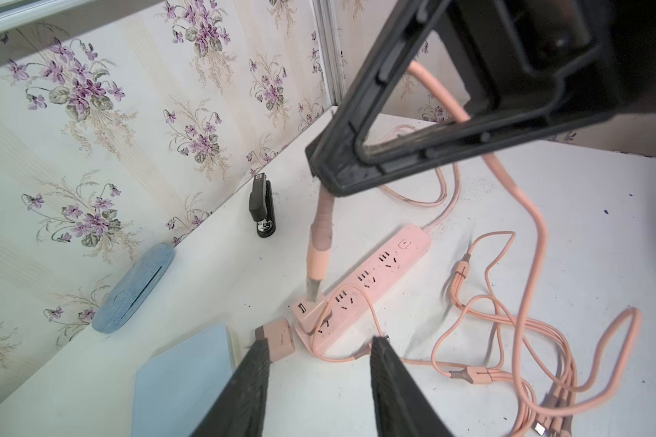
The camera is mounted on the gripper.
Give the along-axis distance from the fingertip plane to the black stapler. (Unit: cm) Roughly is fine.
~35 cm

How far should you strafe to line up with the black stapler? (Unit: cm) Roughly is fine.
11 cm left

